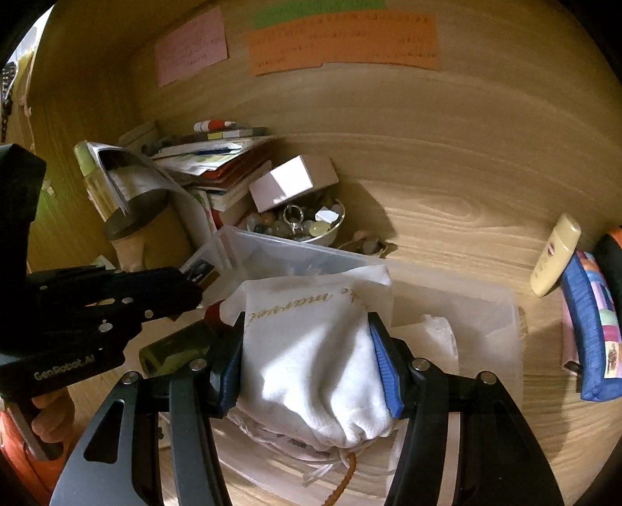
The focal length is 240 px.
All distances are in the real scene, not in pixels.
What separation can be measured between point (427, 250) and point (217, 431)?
294mm

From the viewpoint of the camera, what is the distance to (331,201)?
0.835 ft

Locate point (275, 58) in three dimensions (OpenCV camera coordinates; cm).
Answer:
(-3.5, -21.9, 19.4)

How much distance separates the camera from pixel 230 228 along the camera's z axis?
213mm

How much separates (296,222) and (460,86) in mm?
217

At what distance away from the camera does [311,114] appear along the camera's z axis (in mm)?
229

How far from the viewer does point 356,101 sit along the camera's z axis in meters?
0.202

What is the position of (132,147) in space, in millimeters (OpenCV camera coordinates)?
(-261, -167, 259)

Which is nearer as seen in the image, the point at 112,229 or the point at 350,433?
the point at 350,433

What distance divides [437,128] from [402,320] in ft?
0.620

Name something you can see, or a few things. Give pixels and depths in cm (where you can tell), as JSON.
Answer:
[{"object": "bin", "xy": [486, 311], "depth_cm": 18.1}, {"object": "cream tube", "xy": [556, 257]}, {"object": "white cloth pouch", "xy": [311, 350], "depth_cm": 8.3}]

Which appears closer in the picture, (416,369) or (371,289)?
(416,369)

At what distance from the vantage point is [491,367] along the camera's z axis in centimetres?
15.0

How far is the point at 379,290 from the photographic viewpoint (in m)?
0.120

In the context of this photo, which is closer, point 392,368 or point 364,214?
point 392,368

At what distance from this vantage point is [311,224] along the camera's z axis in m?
0.237

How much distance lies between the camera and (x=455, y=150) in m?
0.189

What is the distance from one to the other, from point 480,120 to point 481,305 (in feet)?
0.589
